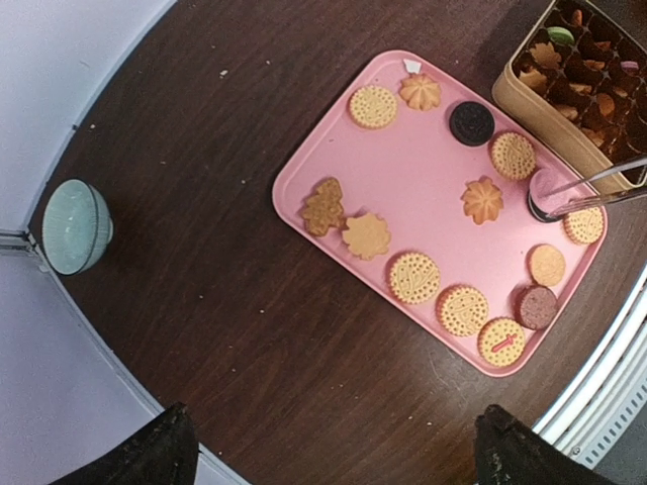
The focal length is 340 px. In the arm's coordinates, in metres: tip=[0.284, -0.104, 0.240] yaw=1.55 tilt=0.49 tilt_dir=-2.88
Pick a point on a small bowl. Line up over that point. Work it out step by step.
Small bowl: at (77, 222)
Spot straight below the gripper: (370, 320)
Gap right in the image ≈ -0.350 m
Gap up in the image ≈ 0.100 m
Image right, in the arm's axes = (cos(yaw), sin(yaw)) = (cos(1.55), sin(1.55)) = (0.021, 1.000)
Image up, in the arm's axes = (-sin(yaw), cos(yaw)) = (-1.000, 0.021)
Move = gap right × image right + gap up × image up = -0.350 × (0.021, 1.000) + 0.100 × (-1.000, 0.021) = (-0.107, -0.348) m
Goal = tip + move = (0.284, -0.104) + (-0.107, -0.348) = (0.177, -0.452) m
Length of the move = √((-0.107)² + (-0.348)²) = 0.364 m
Lined up to begin with (within 0.02 m)? 0.364 ≥ 0.02, so no
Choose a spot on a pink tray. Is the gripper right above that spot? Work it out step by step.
Pink tray: at (405, 172)
Spot straight below the gripper: (370, 320)
Gap right in the image ≈ 0.034 m
Gap up in the image ≈ 0.143 m
Image right, in the arm's axes = (cos(yaw), sin(yaw)) = (cos(1.55), sin(1.55)) = (0.021, 1.000)
Image up, in the arm's axes = (-sin(yaw), cos(yaw)) = (-1.000, 0.021)
Move = gap right × image right + gap up × image up = 0.034 × (0.021, 1.000) + 0.143 × (-1.000, 0.021) = (-0.142, 0.037) m
Goal = tip + move = (0.284, -0.104) + (-0.142, 0.037) = (0.142, -0.067) m
Length of the move = √((-0.142)² + 0.037²) = 0.147 m
Lined up (within 0.02 m)? 0.147 ≥ 0.02, so no
